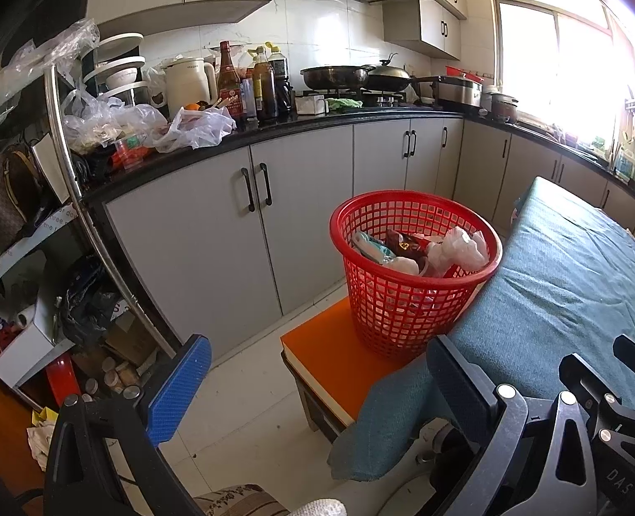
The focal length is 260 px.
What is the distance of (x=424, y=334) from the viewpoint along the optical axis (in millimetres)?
264

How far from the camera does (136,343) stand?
75.2 centimetres

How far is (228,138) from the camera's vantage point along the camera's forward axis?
544mm

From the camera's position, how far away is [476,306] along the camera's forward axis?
183mm

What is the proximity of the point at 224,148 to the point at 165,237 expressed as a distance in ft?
0.87

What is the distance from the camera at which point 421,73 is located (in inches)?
64.58

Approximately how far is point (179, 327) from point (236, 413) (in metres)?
0.37

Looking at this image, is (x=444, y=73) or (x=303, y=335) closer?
(x=303, y=335)

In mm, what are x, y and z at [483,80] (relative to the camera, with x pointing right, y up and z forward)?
(1294, 1405, 1312)

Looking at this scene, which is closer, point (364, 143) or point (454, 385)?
point (454, 385)

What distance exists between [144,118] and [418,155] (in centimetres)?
117.0

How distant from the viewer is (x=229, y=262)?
0.73m

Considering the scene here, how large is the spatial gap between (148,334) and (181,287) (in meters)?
0.37

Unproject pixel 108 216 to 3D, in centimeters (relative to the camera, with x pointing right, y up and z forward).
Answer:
(-47.1, 9.7, 42.9)

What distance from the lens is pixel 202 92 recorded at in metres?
0.63

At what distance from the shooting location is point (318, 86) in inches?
36.09

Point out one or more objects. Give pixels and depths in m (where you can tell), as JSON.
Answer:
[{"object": "red mesh basket", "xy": [412, 314]}, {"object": "black counter", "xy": [304, 124], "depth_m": 0.662}, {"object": "orange stool", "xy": [333, 360], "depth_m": 0.340}, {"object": "metal shelf rack", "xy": [72, 186]}]

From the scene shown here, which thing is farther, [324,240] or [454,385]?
[324,240]
